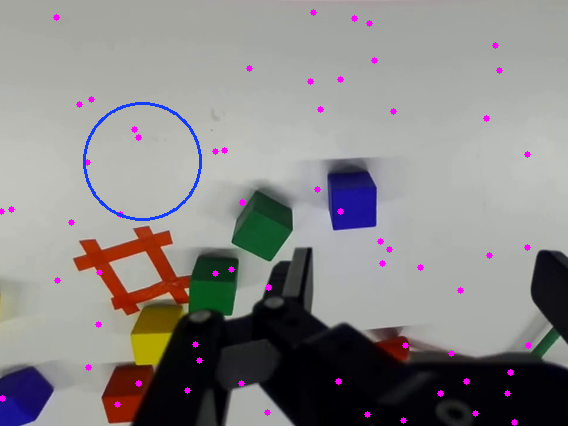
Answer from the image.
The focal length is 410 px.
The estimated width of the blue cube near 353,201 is 0.052 m.
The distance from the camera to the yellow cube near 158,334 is 0.477 m.
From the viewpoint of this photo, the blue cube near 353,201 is 0.439 m away.
